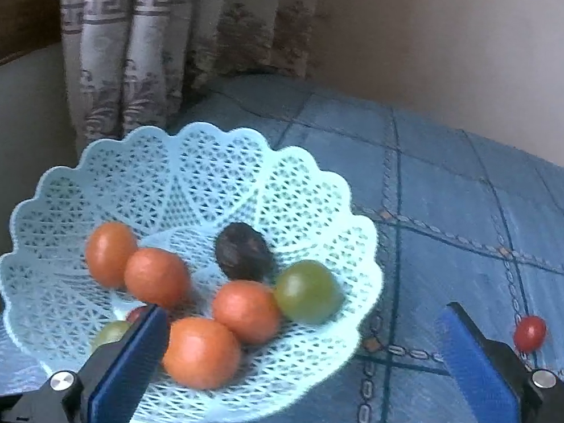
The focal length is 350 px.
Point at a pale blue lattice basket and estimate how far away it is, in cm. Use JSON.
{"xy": [178, 189], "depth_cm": 26.0}
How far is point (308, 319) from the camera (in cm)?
17.3
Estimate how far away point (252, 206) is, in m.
0.258
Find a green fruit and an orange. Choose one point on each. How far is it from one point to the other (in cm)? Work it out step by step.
Green fruit: at (308, 294), depth ≈ 17.1 cm
Orange: at (245, 307), depth ≈ 17.2 cm
Gap across the image ≈ 3.3 cm
Depth gap = 17.2 - 17.1 = 0.1 cm
Total distance = sqrt(gap across the image^2 + depth gap^2) = sqrt(3.3^2 + 0.1^2) = 3.3 cm
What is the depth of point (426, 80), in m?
1.044
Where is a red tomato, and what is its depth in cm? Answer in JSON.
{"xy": [530, 335], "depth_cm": 20.6}
